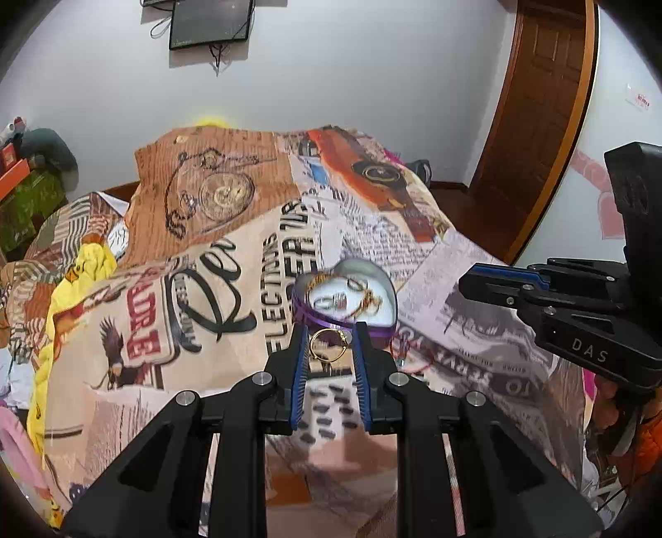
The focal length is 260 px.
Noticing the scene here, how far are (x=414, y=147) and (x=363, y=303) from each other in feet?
5.884

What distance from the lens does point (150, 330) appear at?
207 millimetres

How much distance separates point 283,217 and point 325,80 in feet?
4.072

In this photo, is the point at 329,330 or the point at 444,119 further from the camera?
the point at 444,119

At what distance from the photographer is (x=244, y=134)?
2.242ft

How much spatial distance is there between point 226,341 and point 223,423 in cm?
18.4

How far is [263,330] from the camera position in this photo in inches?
9.25

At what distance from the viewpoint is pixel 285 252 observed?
30.2cm

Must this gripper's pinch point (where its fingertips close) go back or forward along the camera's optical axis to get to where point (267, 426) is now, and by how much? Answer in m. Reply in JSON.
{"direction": "back", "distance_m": 0.065}

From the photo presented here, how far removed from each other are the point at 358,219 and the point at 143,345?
33.5 centimetres

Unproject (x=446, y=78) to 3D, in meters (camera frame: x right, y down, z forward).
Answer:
(0.809, -1.325, 1.292)

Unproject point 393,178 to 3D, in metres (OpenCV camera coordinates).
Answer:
(0.176, -0.253, 0.682)

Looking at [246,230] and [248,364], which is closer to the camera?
[248,364]

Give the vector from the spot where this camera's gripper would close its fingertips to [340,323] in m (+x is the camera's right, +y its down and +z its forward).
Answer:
(0.008, 0.014, 0.081)

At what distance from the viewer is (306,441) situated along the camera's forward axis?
0.479 ft

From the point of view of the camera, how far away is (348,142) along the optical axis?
0.733 m

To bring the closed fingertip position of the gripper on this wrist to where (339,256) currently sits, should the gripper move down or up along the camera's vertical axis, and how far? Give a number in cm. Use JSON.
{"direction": "up", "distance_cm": 4.8}

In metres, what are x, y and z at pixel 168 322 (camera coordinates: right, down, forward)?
(-0.167, 0.057, 0.218)

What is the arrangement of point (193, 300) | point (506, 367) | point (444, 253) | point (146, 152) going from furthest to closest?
point (146, 152), point (444, 253), point (193, 300), point (506, 367)

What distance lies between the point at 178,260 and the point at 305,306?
11.57 inches

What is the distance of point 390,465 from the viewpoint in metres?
0.131

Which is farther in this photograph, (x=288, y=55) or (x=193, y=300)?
(x=288, y=55)

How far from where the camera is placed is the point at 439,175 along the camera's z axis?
1.939 metres

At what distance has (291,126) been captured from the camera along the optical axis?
129.3 cm

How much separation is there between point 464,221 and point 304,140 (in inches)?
57.72

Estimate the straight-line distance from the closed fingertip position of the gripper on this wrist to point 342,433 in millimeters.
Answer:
87

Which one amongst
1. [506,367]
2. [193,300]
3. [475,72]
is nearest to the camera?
[506,367]
